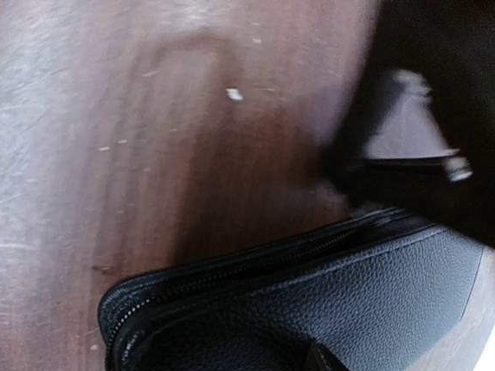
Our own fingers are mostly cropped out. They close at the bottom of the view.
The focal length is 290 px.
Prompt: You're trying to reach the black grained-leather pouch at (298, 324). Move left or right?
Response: Right.

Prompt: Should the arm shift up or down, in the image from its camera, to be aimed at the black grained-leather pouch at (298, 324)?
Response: Up.

